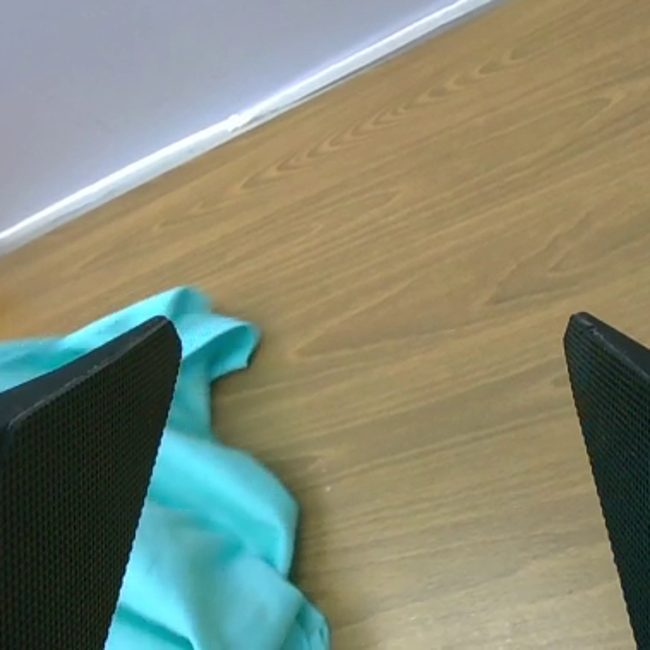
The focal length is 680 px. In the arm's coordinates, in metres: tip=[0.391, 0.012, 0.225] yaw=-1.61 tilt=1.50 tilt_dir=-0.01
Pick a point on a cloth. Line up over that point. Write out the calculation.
Cloth: pixel (204, 582)
Going straight down, the gripper lands at: (610, 525)
Error right in the picture ≈ -0.181 m
Error up in the picture ≈ -0.015 m
Picture right, in the arm's axes = (cos(yaw), sin(yaw)) = (cos(-1.61), sin(-1.61)) = (-0.039, -0.999)
Picture up, in the arm's axes = (-sin(yaw), cos(yaw)) = (0.999, -0.039)
Move = error right * picture right + error up * picture up = -0.181 * (-0.039, -0.999) + (-0.015) * (0.999, -0.039) = (-0.008, 0.181) m
Goal = tip + move = (0.391, 0.012) + (-0.008, 0.181) = (0.383, 0.193) m
Length of the move = sqrt((-0.008)^2 + 0.181^2) = 0.181 m
Lined up before the move (within 0.02 m)? 0.181 >= 0.02, so no
